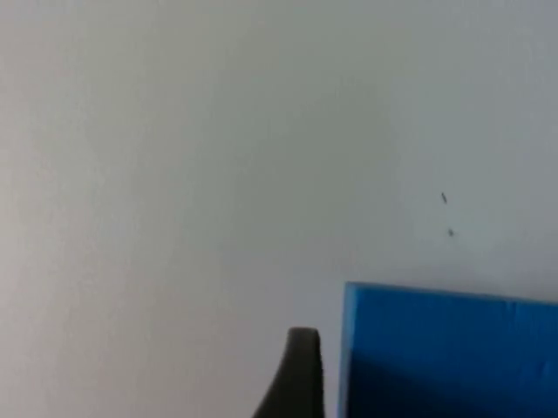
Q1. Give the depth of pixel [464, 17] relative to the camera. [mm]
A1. About 164 mm.

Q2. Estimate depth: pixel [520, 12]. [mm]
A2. The depth is 162 mm.

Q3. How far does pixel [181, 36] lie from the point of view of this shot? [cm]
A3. I'd say 17.4 cm.

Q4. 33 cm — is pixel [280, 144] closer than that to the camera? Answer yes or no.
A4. Yes

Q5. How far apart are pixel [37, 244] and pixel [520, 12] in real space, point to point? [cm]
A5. Close to 16.6 cm.

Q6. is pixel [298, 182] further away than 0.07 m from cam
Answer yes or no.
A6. Yes

